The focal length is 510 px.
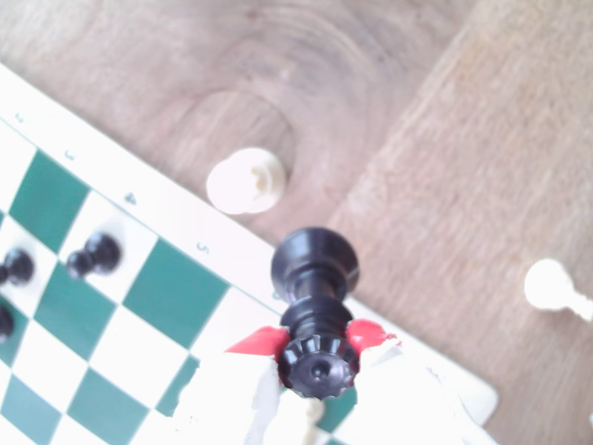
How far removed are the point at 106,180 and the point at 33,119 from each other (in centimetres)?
5.4

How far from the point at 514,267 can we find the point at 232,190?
12.6 centimetres

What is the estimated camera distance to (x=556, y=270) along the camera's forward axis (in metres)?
0.19

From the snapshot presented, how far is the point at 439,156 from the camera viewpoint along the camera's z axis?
0.20 m

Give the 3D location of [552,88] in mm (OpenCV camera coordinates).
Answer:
(117, -62, 197)

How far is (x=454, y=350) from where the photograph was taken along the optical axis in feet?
0.68

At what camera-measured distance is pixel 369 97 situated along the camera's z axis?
0.20m

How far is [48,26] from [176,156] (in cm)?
10.4

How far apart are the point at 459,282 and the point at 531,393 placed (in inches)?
2.78

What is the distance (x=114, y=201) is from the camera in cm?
21.0

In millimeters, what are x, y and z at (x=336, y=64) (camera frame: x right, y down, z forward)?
(16, -66, 203)

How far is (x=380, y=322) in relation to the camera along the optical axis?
0.680 feet

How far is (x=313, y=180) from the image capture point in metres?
0.21

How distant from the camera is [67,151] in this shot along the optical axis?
0.21 metres

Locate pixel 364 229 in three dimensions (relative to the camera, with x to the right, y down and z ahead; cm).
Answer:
(2.7, 0.3, 20.6)

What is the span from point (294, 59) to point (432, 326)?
12.7 cm

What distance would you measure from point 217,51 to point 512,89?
0.13 meters

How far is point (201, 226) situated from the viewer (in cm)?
20.9
